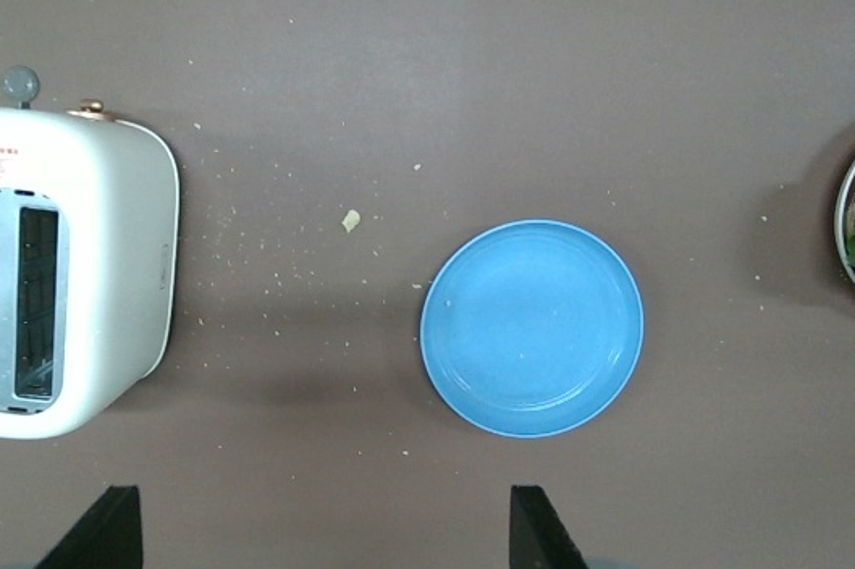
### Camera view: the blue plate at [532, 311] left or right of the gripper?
I'm going with right.

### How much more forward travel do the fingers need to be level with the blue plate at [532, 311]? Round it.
0.40 meters along the approach axis.

